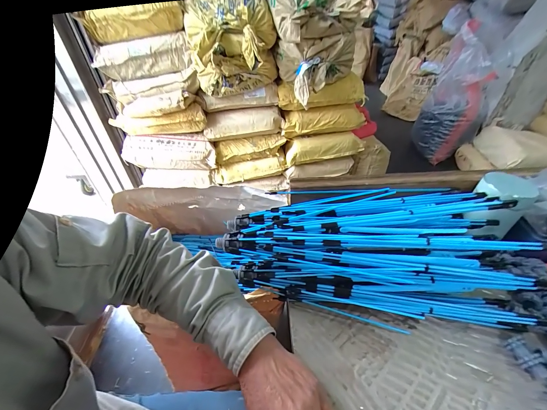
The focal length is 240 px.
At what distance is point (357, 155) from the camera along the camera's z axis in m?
1.405

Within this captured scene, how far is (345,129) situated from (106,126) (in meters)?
1.173

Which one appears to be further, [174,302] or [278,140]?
[278,140]

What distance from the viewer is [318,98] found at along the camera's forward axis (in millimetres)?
1173

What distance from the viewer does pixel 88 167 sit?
1293 mm

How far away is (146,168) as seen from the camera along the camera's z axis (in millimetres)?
1329

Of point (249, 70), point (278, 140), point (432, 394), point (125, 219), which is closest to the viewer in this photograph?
point (432, 394)

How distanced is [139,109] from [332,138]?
96.4 cm

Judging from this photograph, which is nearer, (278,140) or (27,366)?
(27,366)

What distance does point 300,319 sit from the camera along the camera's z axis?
0.313 m

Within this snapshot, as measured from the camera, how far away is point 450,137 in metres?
1.803

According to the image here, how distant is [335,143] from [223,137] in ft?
2.002

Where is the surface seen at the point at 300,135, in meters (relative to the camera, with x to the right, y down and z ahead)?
(0.144, -0.372, 1.293)

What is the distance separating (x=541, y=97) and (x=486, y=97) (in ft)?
0.985

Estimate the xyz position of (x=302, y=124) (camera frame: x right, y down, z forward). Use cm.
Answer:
(15.1, -41.6, 124.7)

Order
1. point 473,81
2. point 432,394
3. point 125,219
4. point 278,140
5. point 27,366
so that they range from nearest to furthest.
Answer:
point 27,366 < point 432,394 < point 125,219 < point 278,140 < point 473,81

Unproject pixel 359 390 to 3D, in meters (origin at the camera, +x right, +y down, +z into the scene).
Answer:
(0.091, 0.196, 0.255)

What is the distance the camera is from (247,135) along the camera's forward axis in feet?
4.153

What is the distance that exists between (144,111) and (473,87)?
210.8 cm

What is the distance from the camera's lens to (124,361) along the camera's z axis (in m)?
0.937

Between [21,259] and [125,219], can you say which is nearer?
[21,259]

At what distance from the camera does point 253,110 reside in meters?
1.204

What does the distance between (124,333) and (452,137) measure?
2.354m
